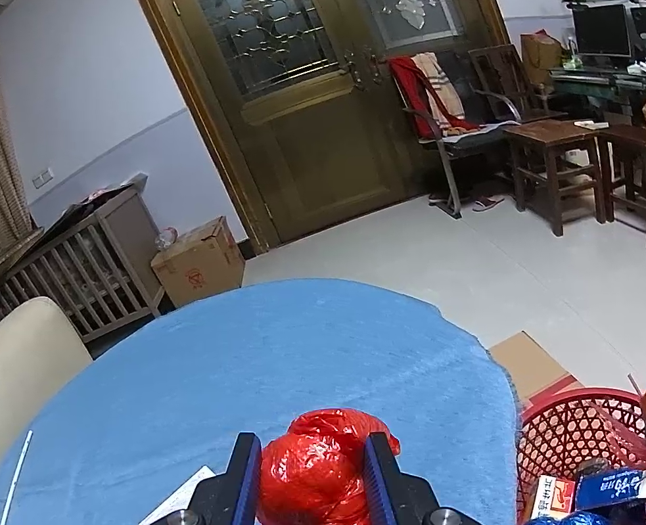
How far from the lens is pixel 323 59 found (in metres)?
2.467

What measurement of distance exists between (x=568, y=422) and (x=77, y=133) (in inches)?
119.34

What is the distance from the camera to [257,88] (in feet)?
8.191

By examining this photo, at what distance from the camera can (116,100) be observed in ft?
7.661

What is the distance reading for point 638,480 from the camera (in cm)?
26.3

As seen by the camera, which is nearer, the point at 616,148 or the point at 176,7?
the point at 616,148

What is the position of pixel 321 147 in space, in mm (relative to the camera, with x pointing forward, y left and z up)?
(2711, 9, 797)

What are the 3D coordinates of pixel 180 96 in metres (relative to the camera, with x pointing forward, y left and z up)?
(2.405, 0.911, 1.133)

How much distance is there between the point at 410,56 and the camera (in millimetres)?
2415

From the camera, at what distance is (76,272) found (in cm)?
203.6

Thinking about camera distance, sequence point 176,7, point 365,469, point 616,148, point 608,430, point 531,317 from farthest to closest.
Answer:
point 176,7, point 616,148, point 531,317, point 608,430, point 365,469

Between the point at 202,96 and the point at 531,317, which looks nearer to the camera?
the point at 531,317

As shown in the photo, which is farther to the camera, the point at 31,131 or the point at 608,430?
the point at 31,131

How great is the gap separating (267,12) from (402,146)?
1.321 m

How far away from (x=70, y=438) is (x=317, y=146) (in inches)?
96.37

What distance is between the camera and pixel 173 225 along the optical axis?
8.925 feet

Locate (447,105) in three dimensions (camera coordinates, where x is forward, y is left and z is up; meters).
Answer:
(2.412, -0.798, 1.048)

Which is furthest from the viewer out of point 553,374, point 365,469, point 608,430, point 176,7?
point 176,7

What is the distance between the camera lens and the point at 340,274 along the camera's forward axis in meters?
2.177

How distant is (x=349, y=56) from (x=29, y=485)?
9.001 feet

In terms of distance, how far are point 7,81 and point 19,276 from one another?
1.548 m

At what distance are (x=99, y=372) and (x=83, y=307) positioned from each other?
5.601 ft

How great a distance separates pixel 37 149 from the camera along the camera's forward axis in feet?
7.669
